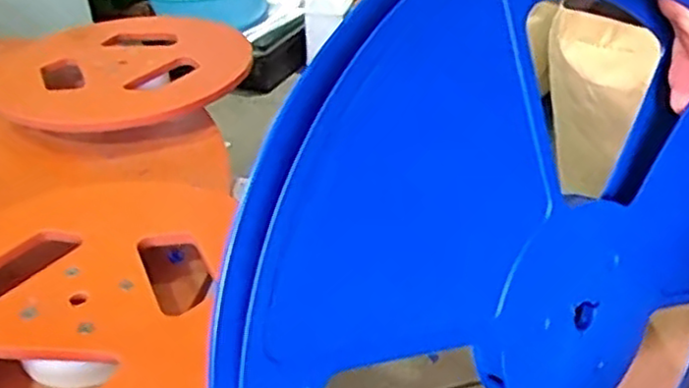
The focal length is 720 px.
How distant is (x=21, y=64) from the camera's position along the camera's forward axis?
0.815 m

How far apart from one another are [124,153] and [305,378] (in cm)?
50.3

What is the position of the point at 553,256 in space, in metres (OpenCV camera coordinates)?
(0.086, 0.026, 0.297)

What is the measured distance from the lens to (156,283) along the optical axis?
1.714 ft

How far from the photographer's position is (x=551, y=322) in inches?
11.89

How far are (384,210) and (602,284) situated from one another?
0.423ft

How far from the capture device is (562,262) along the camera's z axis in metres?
0.301

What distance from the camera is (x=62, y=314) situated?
45.0cm

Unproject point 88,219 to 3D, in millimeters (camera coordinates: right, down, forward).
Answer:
(-191, 19, 535)

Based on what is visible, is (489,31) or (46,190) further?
(46,190)

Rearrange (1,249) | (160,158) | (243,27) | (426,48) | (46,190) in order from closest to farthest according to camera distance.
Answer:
(426,48)
(1,249)
(46,190)
(160,158)
(243,27)

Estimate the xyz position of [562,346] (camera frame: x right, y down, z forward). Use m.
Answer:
(0.094, 0.065, 0.311)

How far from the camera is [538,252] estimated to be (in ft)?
0.949

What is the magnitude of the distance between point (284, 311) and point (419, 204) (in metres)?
0.064

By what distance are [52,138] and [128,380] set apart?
1.174 ft

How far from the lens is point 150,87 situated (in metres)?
0.739

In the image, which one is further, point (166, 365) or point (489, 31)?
point (166, 365)

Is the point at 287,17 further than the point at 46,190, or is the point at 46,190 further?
the point at 287,17

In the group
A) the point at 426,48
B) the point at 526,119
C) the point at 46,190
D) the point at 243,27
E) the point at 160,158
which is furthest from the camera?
the point at 243,27

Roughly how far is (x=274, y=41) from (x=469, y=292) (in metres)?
1.561

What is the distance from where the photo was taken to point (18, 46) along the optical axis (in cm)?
85.1

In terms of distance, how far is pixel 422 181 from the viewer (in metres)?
0.253

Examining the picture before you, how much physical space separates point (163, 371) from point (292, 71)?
4.873 ft
